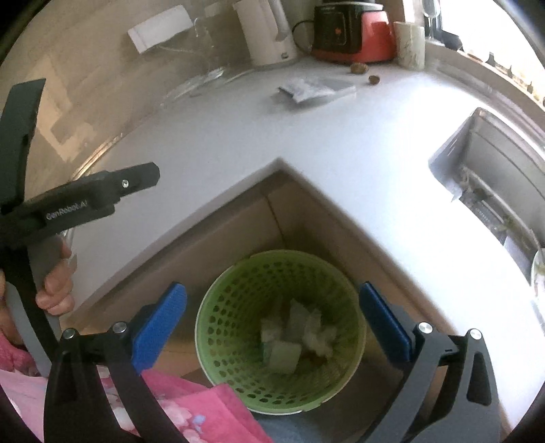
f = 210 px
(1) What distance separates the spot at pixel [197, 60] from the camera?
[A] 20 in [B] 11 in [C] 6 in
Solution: A
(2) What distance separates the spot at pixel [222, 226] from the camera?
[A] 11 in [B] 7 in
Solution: A
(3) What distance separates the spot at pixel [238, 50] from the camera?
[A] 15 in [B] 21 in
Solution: B
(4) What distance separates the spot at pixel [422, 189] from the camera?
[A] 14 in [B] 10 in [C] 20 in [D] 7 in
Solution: D
